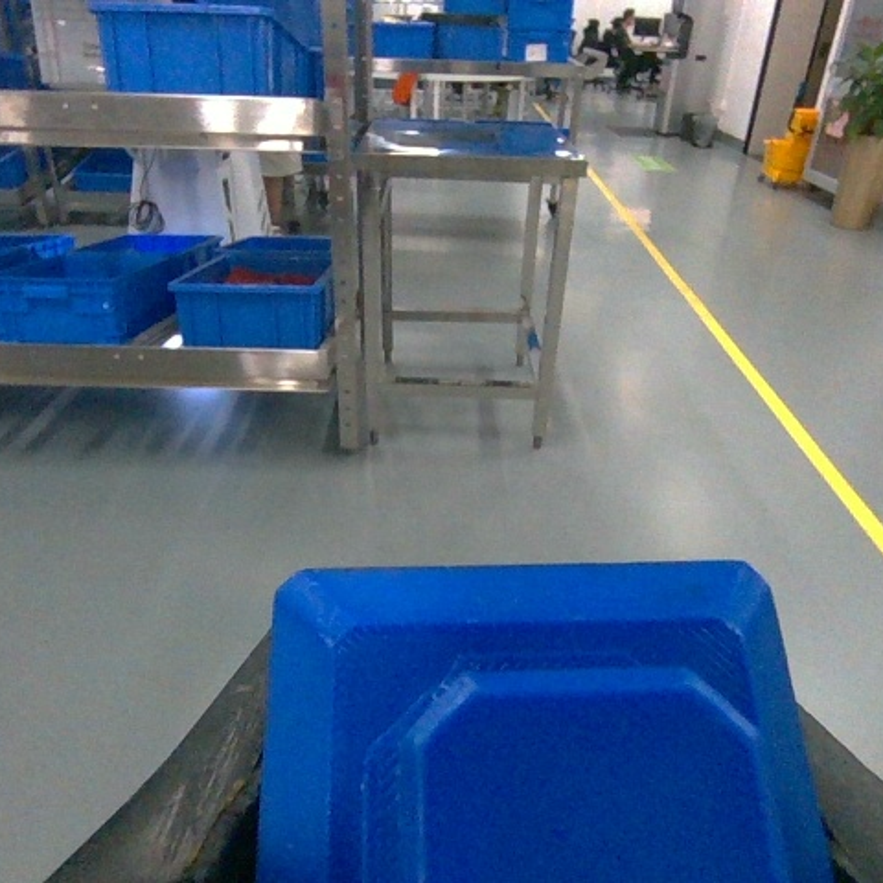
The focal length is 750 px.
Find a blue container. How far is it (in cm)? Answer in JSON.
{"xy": [571, 722], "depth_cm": 6.1}
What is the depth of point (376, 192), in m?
1.770
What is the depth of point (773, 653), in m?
0.068
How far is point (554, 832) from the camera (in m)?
0.061
